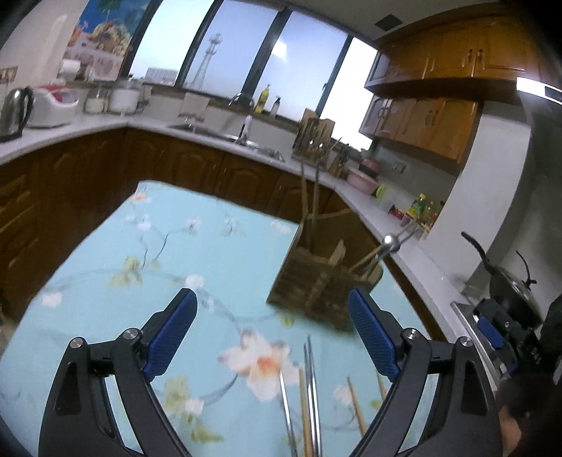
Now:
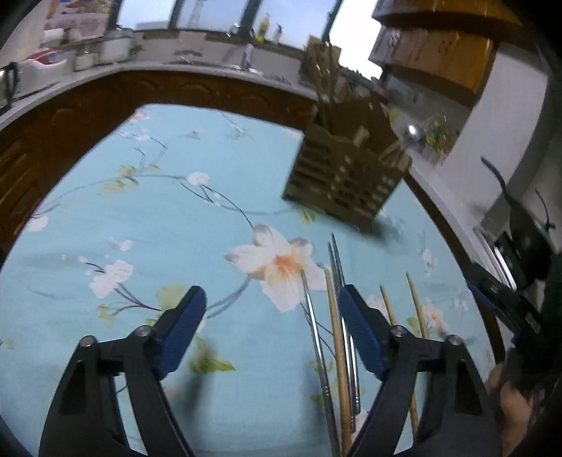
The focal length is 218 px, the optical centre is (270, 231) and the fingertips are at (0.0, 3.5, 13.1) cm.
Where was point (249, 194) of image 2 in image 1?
[239, 299]
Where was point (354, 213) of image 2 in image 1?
[329, 315]
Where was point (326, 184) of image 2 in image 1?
[305, 294]
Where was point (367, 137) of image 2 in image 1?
[343, 255]
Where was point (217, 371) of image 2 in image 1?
[211, 441]
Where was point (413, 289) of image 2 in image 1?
[380, 375]
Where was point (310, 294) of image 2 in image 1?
[285, 388]
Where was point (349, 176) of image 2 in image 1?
[325, 289]
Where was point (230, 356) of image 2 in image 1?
[221, 432]
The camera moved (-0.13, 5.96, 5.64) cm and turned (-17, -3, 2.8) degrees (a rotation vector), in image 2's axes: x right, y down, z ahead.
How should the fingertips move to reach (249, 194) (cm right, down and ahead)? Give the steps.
Same point in image 1: (239, 299)
Lens distortion: too large to triangulate
Depth by eye ≈ 29.5 cm
Right of the camera = (x - centre x) * depth / focal length = (249 - 270) * 29.5 / 218 = -2.8 cm
Down from the camera = (y - centre y) * depth / focal length = (194 - 231) * 29.5 / 218 = -5.0 cm
Offset = (right, down, depth) - fingertips = (-2.8, -5.0, 29.5) - (0.0, 3.5, 13.1) = (-2.8, -8.5, 16.4) cm
Between the fingers? no
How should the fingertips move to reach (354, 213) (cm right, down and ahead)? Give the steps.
Same point in image 1: (329, 315)
Lens distortion: too large to triangulate
Depth by eye ≈ 30.3 cm
Right of the camera ≈ 12.3 cm
Down from the camera ≈ -2.6 cm
Offset = (right, down, depth) - fingertips = (12.3, -2.6, 30.3) - (0.0, 3.5, 13.1) = (12.3, -6.1, 17.2) cm
Between the fingers? no
